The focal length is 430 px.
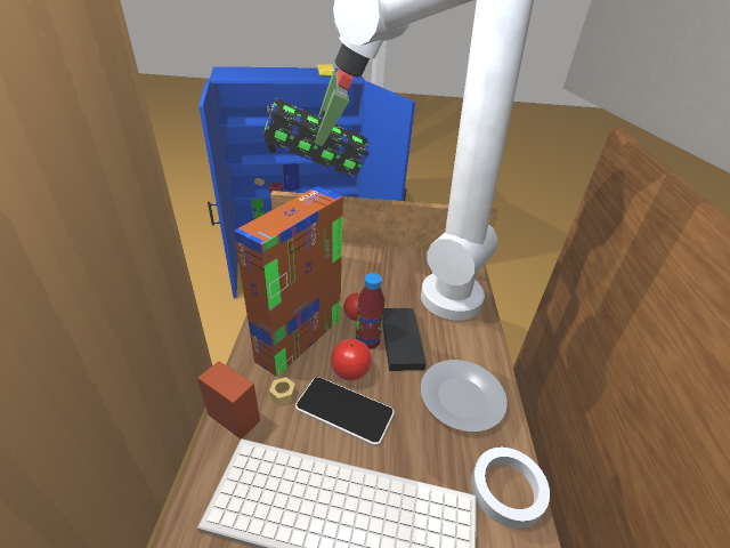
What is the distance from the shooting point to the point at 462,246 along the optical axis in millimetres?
800

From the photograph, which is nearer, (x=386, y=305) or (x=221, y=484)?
(x=221, y=484)

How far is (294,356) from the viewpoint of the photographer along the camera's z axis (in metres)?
0.790

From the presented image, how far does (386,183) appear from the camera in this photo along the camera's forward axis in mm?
1826

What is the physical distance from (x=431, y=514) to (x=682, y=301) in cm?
50.4

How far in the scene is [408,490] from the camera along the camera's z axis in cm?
60.3

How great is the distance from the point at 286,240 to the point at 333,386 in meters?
0.278

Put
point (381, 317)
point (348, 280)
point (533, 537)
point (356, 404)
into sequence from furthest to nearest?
point (348, 280), point (381, 317), point (356, 404), point (533, 537)

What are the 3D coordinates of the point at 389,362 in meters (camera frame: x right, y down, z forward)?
(0.045, 0.162, 0.783)

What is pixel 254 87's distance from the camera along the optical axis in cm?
185.6

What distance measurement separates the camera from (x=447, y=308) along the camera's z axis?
887 millimetres

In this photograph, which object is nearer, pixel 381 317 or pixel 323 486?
pixel 323 486

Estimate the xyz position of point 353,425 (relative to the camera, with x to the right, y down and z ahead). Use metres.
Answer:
(-0.019, 0.244, 0.688)

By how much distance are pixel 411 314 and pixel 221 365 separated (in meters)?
0.393

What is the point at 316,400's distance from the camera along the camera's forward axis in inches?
28.42

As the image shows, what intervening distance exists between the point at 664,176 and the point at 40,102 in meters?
1.024

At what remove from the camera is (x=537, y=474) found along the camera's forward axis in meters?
0.624
